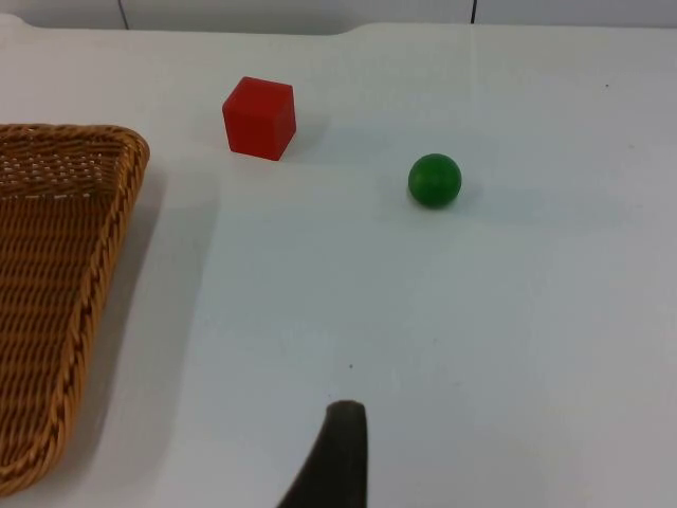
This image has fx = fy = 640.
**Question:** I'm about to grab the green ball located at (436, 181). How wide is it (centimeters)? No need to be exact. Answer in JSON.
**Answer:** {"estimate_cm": 4}

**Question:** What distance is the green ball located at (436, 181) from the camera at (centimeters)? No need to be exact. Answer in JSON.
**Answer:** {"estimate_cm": 51}

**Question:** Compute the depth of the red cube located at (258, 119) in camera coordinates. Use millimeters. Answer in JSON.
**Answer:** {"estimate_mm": 549}

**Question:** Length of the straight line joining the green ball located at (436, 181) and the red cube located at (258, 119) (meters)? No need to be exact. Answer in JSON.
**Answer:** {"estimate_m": 0.16}

